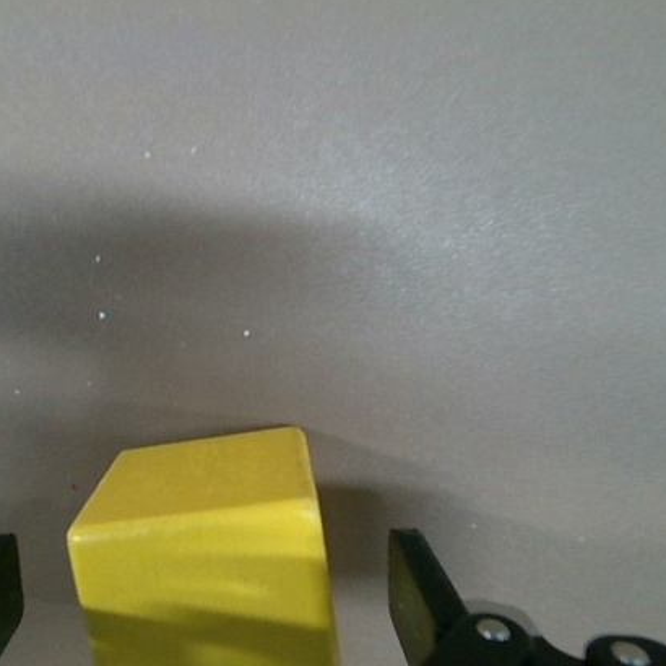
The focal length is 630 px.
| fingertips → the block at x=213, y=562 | 1.7 inches |
